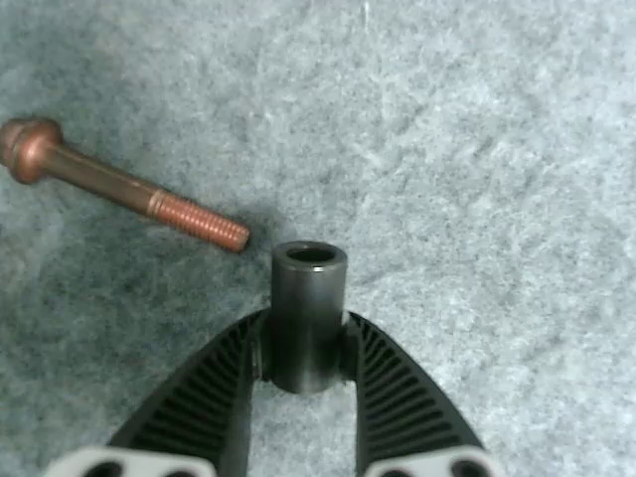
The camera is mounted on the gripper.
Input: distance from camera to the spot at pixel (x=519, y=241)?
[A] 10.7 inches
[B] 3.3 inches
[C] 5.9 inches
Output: [C]
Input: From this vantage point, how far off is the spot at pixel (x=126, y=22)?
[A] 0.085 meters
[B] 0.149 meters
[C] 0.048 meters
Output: [B]
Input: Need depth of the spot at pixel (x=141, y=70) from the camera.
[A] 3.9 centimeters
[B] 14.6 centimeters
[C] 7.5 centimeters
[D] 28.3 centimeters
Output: [B]
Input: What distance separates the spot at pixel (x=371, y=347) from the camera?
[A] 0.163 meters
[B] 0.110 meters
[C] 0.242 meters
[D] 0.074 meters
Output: [B]
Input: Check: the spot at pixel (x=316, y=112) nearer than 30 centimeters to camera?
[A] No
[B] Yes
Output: [B]
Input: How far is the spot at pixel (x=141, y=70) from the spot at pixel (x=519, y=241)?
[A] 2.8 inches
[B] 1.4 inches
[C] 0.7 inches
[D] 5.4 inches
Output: [D]
